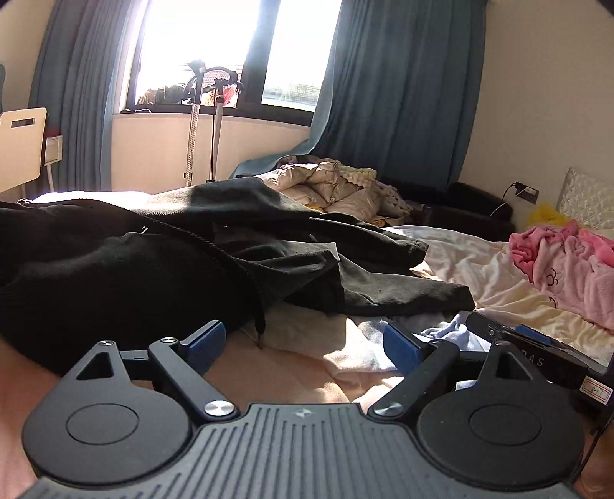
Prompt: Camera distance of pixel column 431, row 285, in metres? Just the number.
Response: 0.411

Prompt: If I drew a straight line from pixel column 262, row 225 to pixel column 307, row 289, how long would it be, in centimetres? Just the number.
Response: 17.5

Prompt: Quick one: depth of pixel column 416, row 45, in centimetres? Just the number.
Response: 140.3

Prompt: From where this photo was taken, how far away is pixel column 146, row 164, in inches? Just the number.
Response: 58.6

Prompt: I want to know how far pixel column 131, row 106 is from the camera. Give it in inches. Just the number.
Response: 56.4

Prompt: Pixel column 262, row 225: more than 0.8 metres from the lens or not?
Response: Nope.

